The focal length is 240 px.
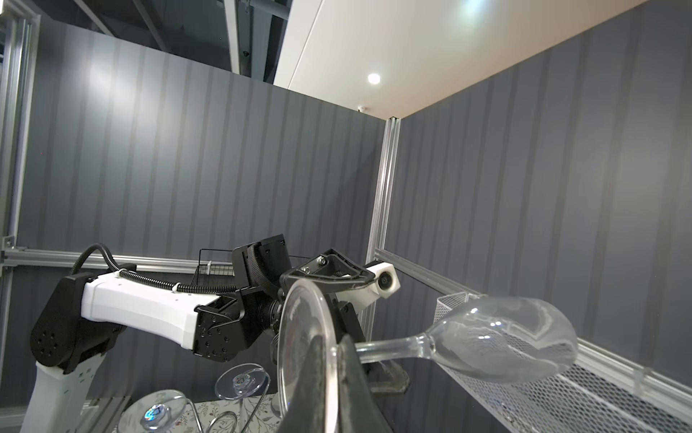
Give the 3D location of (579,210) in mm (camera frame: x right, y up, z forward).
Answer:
(397, 1, 389)

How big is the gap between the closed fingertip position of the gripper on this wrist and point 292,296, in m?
0.062

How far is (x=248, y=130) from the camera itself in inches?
30.12

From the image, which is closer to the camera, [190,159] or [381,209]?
[190,159]

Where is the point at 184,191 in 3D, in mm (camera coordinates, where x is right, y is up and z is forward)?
(-440, 55, 719)

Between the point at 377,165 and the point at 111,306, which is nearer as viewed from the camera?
the point at 111,306

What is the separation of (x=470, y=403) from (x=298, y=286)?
2.011 ft

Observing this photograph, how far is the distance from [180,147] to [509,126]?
0.842 m

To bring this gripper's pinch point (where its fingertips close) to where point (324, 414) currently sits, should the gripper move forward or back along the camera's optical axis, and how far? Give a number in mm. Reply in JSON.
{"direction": "back", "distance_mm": 34}

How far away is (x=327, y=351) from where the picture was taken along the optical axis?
0.082 m

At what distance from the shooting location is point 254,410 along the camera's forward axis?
67.8 centimetres

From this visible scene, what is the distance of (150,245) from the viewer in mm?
699

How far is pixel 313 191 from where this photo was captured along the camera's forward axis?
2.789ft

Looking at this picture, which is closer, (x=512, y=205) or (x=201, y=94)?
(x=512, y=205)

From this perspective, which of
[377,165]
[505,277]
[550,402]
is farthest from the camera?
[377,165]

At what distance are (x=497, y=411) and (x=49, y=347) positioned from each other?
0.633 m

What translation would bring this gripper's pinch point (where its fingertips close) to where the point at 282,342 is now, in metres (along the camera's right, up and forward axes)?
(-0.033, -0.033, 0.070)

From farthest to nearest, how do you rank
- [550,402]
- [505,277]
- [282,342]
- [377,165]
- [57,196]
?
[377,165] → [57,196] → [505,277] → [550,402] → [282,342]

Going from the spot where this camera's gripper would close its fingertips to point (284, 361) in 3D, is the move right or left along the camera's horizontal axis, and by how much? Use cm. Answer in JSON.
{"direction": "left", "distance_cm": 3.1}

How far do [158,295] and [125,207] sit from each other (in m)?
0.495

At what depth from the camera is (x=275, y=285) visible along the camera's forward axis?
30.0 cm

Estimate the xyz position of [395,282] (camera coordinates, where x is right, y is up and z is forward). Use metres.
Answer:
(0.079, -0.085, 0.309)

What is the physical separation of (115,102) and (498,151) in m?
0.968

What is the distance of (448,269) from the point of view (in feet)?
2.051

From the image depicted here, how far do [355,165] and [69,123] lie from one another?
0.810 metres

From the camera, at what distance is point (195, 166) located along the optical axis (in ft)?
2.373

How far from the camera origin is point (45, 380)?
34.8 centimetres
